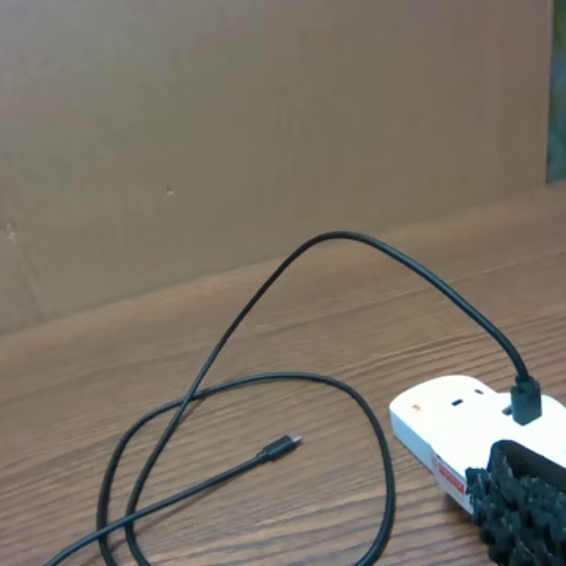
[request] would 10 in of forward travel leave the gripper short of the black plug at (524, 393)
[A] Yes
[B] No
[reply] [B] No
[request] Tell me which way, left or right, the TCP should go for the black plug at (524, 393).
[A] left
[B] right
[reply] [B] right
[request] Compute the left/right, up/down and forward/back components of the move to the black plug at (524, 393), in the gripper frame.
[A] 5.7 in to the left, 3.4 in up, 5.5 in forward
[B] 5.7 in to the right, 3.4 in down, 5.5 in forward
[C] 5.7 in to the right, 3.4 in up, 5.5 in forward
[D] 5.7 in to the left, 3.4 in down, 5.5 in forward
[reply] [B] 5.7 in to the right, 3.4 in down, 5.5 in forward
